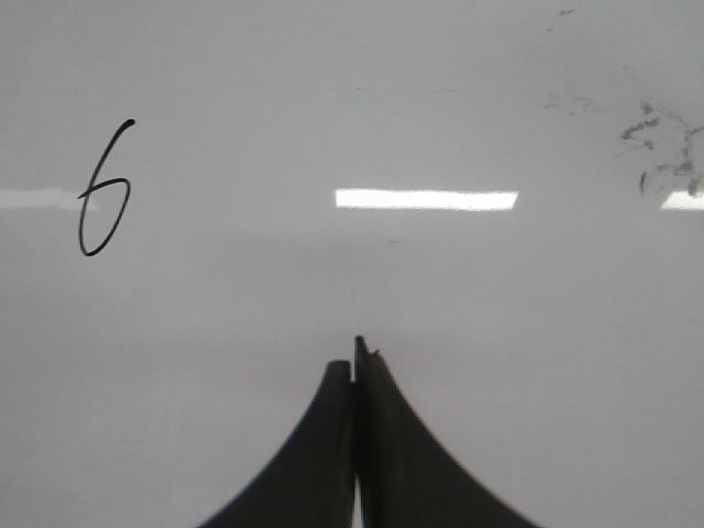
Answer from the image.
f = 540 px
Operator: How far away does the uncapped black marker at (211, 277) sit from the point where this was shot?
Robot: not visible
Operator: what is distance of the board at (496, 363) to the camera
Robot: 361 mm
